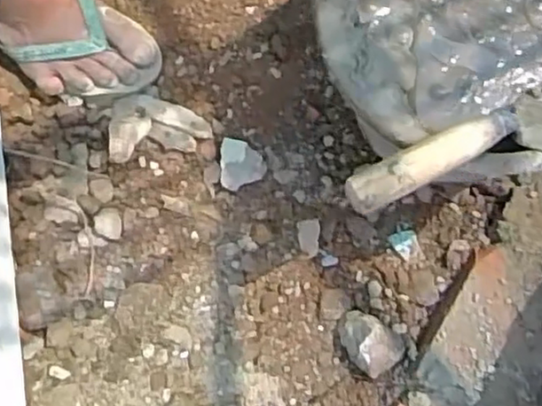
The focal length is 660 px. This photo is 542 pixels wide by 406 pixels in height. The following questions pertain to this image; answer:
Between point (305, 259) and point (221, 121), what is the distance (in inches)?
7.02

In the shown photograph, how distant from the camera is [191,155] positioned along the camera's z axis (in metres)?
0.73

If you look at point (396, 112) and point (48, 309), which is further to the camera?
point (48, 309)

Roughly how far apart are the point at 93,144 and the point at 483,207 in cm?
42.5

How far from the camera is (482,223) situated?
2.318 feet

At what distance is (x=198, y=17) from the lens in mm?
762

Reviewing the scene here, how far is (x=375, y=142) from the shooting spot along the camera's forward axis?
2.369ft

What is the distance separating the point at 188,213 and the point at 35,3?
0.27 meters

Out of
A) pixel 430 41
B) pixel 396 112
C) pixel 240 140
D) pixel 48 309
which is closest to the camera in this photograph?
pixel 396 112

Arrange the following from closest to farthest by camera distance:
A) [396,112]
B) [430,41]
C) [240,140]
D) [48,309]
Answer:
[396,112], [430,41], [48,309], [240,140]

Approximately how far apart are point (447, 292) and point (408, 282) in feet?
0.13

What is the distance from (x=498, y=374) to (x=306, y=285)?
0.21 metres

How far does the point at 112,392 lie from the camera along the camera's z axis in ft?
2.18

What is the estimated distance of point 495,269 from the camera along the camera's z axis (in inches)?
27.09

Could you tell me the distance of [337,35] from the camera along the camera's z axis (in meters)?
0.54

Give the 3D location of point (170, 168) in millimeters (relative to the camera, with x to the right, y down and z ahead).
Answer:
(-110, -38, 728)

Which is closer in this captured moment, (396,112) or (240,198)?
(396,112)

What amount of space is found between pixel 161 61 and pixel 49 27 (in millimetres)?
124

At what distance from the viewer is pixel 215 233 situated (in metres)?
0.72

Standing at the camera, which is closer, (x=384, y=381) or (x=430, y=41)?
(x=430, y=41)

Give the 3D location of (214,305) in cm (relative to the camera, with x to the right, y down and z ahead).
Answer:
(-6.0, 10.7, 69.7)

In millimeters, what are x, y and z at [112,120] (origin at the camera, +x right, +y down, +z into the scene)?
(-167, -87, 693)

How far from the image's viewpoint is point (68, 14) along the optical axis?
2.242 ft
